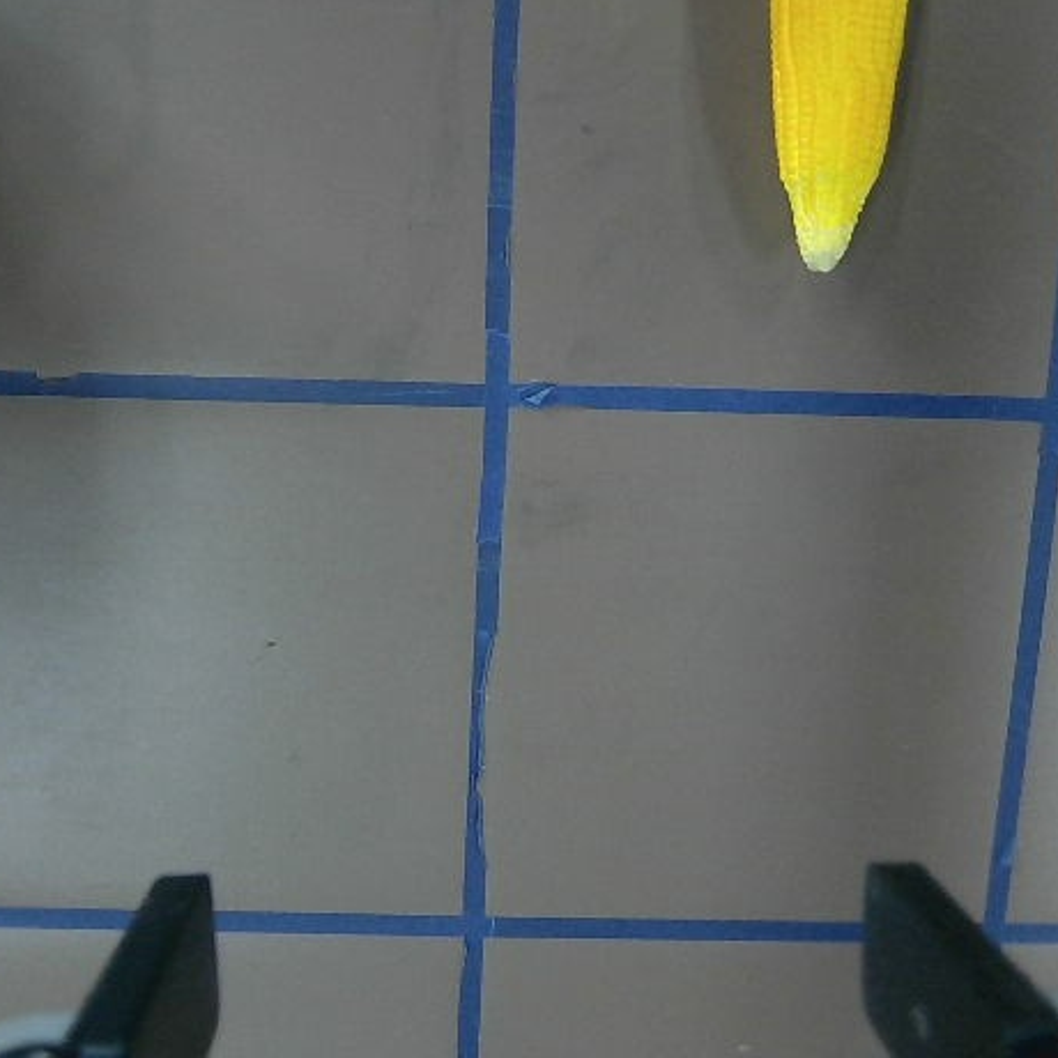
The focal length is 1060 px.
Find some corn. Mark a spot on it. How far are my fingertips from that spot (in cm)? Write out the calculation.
Where the fingertips would meet: at (534, 898), depth ≈ 16.0 cm
Corn: at (842, 70), depth ≈ 38.7 cm
Forward = object depth - fingertip depth = 38.7 - 16.0 = 22.7 cm
Right of the fingertips ≈ 12.8 cm
Down from the fingertips ≈ -21.7 cm
Straight-line distance = sqrt(forward^2 + right^2 + down^2) = sqrt(22.7^2 + 12.8^2 + (-21.7)^2) = 33.9 cm
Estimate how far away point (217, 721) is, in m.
0.465
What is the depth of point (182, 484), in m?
0.448
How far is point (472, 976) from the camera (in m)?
0.485
